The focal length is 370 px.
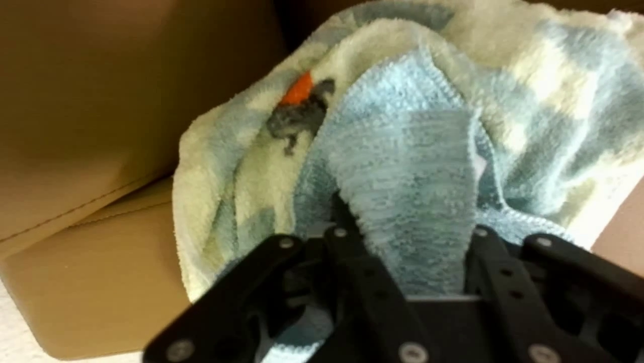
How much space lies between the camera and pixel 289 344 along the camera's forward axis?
0.435ft

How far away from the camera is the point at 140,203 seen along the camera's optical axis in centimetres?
19.9

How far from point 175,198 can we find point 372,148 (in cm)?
9.4

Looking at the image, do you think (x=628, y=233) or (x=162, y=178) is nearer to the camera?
(x=628, y=233)

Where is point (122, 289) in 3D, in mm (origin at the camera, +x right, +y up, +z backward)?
(-121, -64, -220)

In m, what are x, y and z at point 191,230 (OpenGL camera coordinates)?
(-0.060, -0.022, -0.168)

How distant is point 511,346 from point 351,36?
0.139 m

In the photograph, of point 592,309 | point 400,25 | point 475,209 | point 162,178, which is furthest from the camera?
point 162,178

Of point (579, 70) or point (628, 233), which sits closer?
point (579, 70)

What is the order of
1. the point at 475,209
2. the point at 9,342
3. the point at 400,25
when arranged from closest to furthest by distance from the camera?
the point at 475,209 → the point at 400,25 → the point at 9,342

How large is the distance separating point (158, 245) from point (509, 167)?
0.181 metres

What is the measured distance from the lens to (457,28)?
15.7 centimetres

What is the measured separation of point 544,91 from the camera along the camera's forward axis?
0.459 feet

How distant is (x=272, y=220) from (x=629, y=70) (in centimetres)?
15.3

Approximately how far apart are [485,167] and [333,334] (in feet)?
0.295

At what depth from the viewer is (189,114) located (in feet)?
0.735

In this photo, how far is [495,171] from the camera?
0.462 feet

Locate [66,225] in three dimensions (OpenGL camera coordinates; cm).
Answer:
(-11.9, -2.0, -17.0)

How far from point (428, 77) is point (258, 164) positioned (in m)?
0.084

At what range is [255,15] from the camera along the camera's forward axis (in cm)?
32.9

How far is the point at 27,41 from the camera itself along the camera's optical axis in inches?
5.80

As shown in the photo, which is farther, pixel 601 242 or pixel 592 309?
pixel 601 242

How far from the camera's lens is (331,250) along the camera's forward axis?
117 mm
